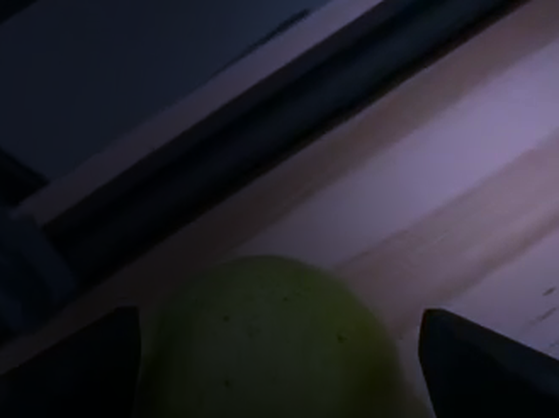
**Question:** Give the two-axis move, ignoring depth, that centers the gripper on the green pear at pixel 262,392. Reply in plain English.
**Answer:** In the wrist camera view, aligning the jaws with the green pear at pixel 262,392 takes a move of 0.6 cm left and 0.2 cm down.

